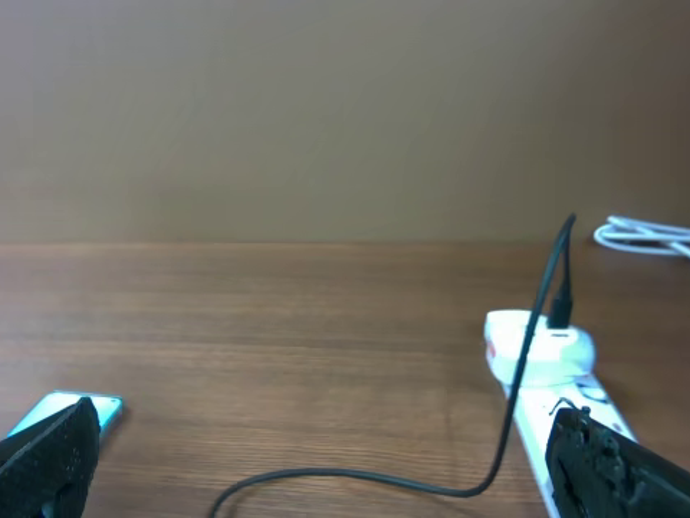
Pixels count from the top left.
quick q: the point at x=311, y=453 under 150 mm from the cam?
Nope.

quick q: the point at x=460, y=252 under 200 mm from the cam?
Nope.

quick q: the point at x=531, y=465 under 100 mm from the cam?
Nope.

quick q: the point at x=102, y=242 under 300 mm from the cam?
Nope.

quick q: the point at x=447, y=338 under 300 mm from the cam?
Nope.

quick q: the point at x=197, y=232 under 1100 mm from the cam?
Yep.

